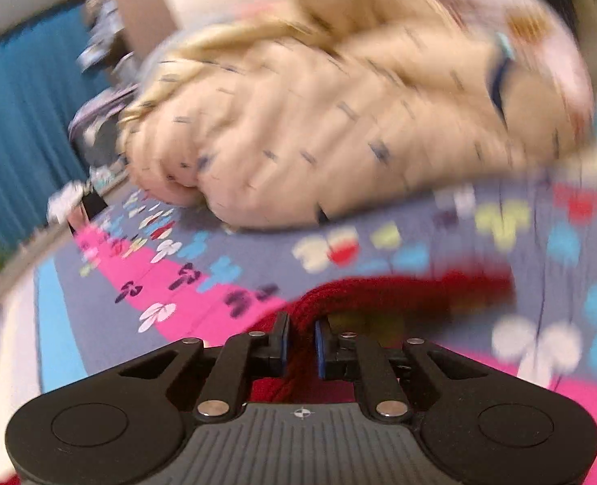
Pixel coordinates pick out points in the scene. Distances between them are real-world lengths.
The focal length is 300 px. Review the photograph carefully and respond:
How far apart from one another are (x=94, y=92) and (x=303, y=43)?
2.402m

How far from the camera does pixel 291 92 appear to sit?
1.142 ft

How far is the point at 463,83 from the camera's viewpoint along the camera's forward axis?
0.304 metres

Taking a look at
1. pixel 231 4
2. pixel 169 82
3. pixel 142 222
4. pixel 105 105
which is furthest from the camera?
pixel 105 105

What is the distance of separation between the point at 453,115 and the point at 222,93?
30.8cm

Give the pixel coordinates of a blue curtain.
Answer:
(23, 139)

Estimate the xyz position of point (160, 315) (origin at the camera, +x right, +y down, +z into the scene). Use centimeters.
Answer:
(-18.4, 9.6, 36.9)

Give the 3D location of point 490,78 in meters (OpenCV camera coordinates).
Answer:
(0.236, -0.206, 0.280)

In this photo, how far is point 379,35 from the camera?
37.1 cm

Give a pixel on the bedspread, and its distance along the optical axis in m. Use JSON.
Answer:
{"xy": [164, 285], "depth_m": 0.435}

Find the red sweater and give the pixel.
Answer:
(306,313)

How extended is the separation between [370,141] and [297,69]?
0.137 metres

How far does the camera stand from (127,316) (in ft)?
1.299

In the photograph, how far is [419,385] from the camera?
7.0cm

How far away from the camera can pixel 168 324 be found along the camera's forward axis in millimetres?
345

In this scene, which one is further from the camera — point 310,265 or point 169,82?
point 169,82

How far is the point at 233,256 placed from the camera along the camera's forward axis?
0.431 m

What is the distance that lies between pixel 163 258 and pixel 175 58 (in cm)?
36.6

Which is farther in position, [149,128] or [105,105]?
[105,105]

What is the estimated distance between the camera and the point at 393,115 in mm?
328
